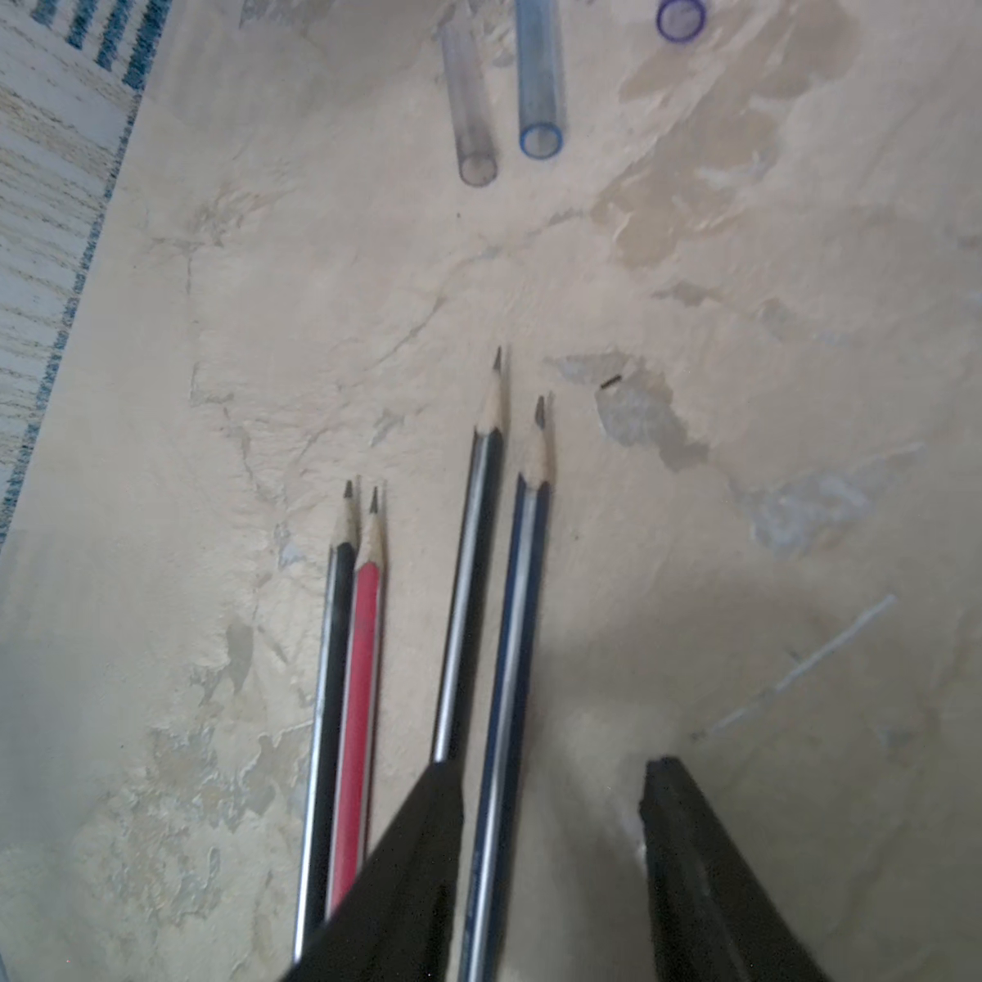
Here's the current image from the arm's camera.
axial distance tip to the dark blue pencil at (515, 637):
1.1 in
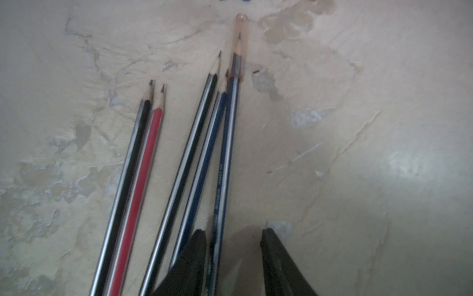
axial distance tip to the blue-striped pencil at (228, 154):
1.2 in
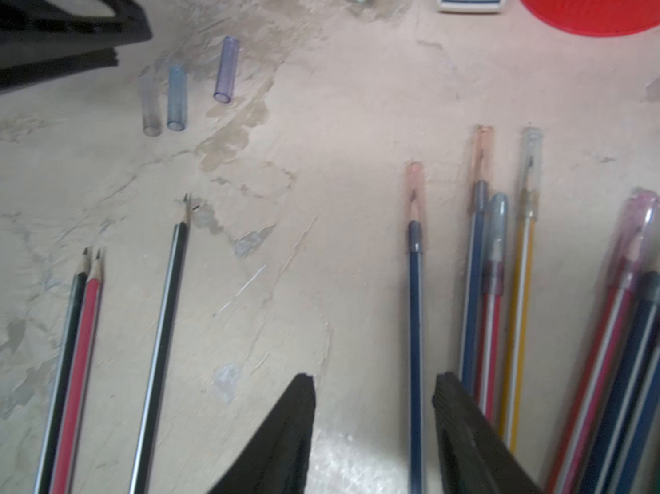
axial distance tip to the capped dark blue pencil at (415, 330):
1.9 in
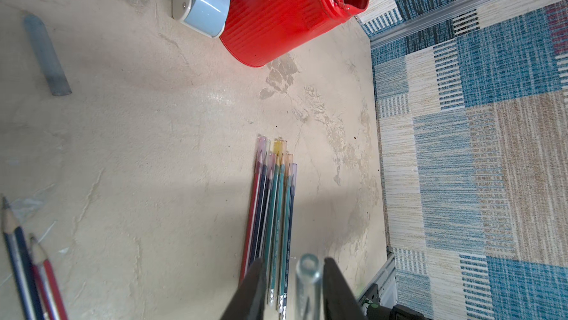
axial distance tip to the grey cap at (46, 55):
3.4 in
